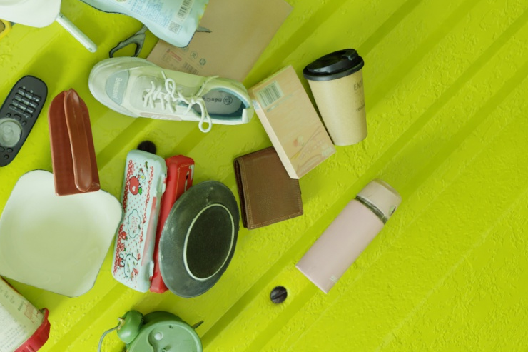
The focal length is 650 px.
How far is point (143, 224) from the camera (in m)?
0.922
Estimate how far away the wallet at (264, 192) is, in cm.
102.9
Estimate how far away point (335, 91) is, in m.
0.970
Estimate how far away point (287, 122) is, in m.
0.999
